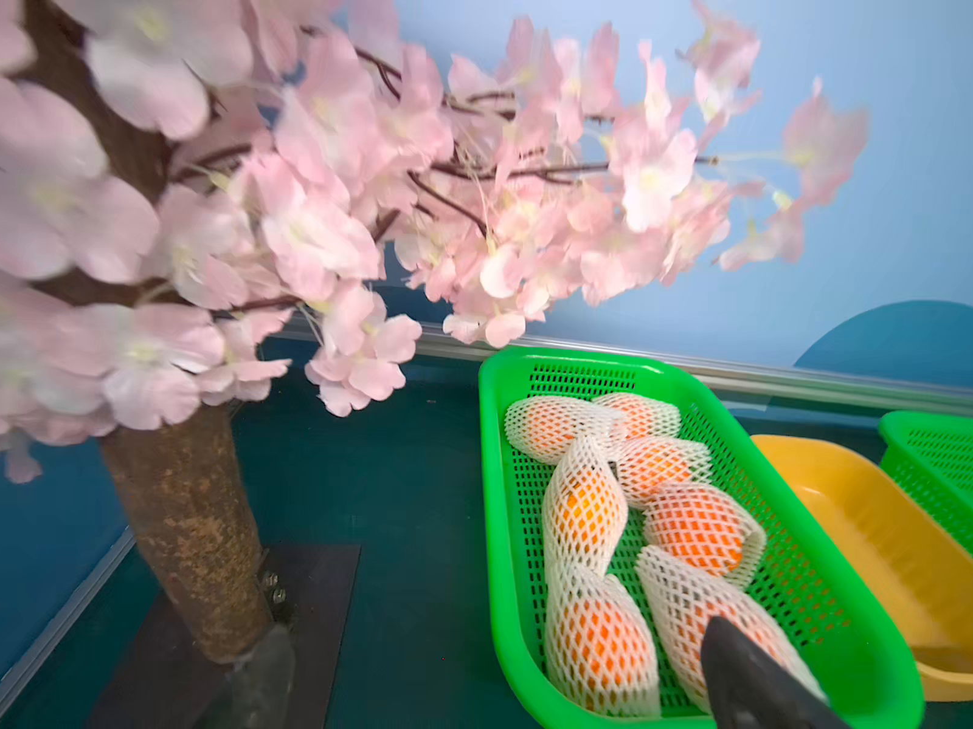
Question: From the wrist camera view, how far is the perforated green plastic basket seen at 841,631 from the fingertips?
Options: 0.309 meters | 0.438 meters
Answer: 0.309 meters

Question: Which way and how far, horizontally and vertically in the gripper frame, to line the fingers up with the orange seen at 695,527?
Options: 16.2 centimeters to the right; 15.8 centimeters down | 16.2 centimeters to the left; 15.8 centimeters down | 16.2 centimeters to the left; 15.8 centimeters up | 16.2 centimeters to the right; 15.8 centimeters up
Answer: 16.2 centimeters to the right; 15.8 centimeters down

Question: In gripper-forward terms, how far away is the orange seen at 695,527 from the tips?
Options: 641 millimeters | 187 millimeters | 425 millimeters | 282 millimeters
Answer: 187 millimeters

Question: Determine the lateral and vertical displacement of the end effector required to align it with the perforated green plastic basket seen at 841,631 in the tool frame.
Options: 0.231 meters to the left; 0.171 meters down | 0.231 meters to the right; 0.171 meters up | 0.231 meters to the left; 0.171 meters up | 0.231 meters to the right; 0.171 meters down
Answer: 0.231 meters to the right; 0.171 meters down

